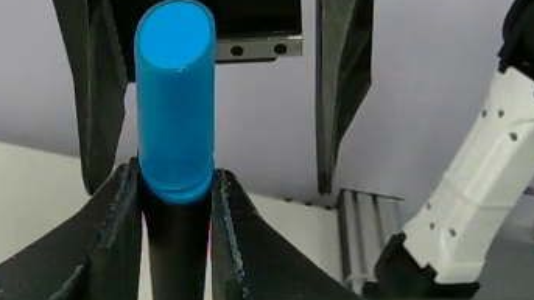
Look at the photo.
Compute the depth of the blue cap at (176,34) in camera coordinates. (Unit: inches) 5 in.
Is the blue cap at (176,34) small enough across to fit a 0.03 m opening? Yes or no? Yes.
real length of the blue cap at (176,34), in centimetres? 4 cm.
